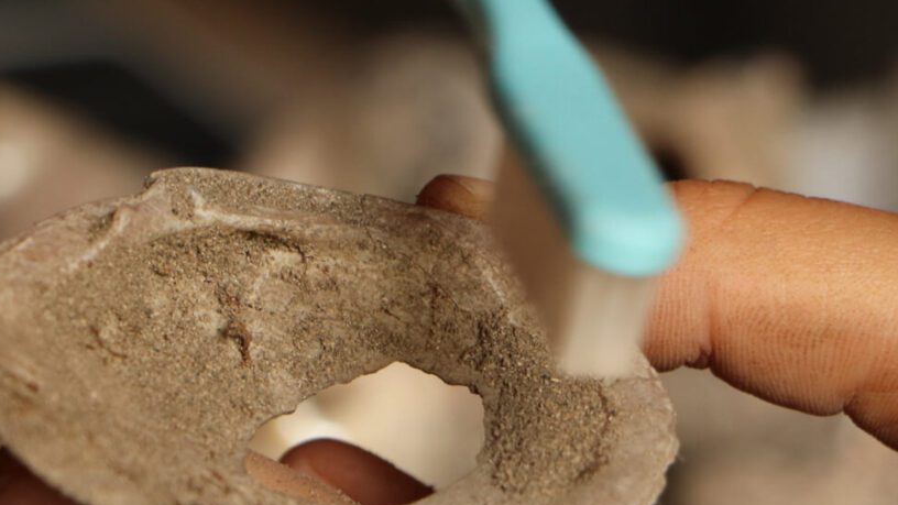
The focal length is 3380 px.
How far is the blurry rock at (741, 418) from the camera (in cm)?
67.2
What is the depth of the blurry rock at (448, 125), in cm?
71.5
